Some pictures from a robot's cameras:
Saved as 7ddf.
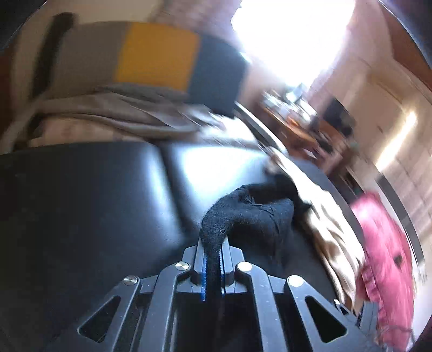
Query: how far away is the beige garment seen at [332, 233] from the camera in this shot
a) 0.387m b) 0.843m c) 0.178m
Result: a
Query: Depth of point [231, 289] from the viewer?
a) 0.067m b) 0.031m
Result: a
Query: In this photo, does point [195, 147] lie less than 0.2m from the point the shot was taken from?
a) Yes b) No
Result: b
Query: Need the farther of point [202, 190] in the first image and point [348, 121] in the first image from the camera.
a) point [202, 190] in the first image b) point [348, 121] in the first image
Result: b
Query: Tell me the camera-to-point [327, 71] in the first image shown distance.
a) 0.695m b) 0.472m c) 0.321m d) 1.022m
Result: d
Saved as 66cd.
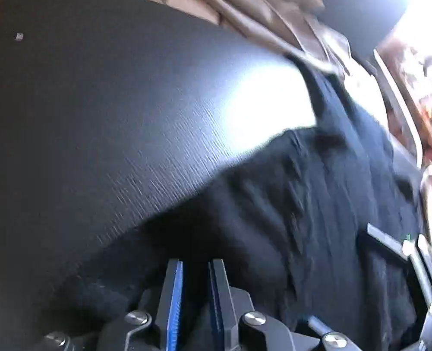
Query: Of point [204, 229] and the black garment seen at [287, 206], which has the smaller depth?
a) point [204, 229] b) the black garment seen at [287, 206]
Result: a
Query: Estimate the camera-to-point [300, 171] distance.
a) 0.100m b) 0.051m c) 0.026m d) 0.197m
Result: d
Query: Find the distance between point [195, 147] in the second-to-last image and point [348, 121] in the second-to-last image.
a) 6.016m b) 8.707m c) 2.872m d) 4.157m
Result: c
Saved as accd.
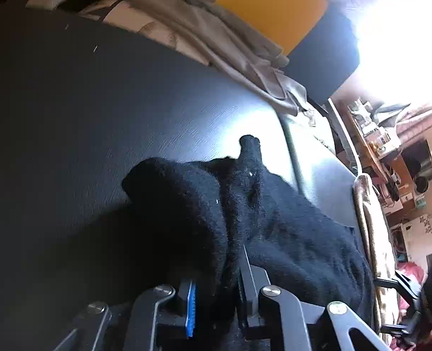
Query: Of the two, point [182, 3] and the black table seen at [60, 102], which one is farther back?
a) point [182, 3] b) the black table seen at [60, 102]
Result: a
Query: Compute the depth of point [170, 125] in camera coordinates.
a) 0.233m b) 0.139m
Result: a
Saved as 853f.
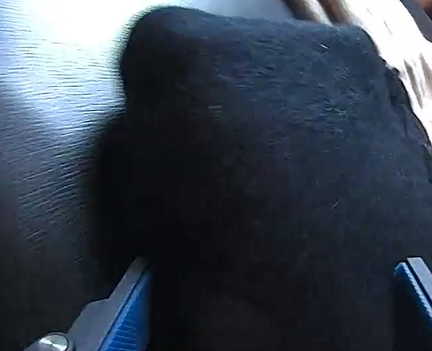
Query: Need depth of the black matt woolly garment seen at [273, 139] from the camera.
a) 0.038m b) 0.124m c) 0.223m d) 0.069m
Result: b
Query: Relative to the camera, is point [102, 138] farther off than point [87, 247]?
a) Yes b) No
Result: a
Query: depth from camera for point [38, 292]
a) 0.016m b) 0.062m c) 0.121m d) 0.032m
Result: c
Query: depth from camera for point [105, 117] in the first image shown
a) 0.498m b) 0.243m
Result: a
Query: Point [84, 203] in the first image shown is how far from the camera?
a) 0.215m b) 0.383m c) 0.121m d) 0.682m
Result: a
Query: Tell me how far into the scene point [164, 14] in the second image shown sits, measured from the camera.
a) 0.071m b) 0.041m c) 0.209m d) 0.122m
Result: c
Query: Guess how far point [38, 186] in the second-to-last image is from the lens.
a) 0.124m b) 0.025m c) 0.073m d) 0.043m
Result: a
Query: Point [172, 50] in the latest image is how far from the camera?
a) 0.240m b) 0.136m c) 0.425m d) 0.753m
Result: b
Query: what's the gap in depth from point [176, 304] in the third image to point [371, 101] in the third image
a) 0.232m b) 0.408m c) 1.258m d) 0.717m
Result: c
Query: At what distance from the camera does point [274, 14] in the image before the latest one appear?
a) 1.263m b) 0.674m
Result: b
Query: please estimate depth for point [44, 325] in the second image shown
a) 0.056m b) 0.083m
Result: b
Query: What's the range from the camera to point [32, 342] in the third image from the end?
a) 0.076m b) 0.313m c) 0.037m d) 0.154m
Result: a
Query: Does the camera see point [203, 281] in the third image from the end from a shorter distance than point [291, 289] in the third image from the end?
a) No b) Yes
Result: b
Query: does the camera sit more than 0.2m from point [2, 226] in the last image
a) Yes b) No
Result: b
